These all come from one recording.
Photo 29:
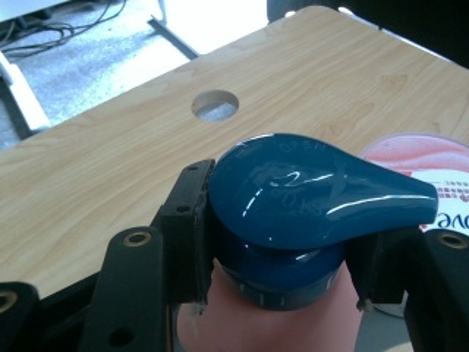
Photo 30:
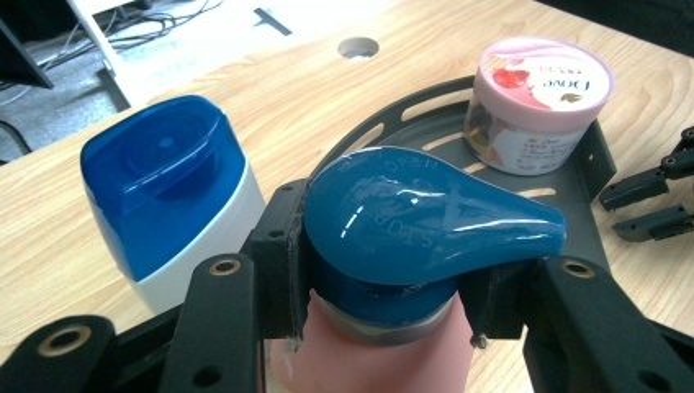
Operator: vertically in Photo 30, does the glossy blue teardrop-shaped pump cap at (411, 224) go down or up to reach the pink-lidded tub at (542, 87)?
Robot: Up.
